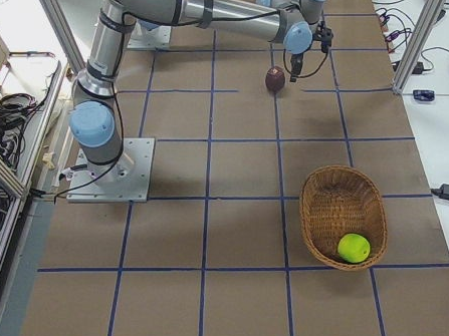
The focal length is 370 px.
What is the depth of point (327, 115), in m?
1.353
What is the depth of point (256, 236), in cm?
111.4
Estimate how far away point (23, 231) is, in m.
2.044
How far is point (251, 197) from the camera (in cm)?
118.5
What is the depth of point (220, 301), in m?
1.018
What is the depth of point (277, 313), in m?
1.000
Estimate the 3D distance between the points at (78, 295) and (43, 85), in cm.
190.9
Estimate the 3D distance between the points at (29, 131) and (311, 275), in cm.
195.4
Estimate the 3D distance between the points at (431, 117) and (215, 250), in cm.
101.5
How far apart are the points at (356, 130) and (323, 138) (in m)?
0.121
